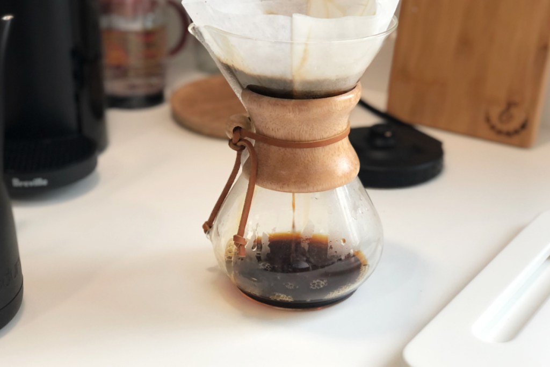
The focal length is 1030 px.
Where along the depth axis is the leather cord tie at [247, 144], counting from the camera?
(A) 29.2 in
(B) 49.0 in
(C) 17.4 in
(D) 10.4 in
A

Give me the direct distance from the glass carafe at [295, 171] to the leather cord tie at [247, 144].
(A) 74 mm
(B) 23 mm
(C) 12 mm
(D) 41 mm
D

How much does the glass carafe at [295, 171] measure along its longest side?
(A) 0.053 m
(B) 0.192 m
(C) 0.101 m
B

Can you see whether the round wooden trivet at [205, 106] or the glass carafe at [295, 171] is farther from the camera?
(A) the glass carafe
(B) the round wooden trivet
B

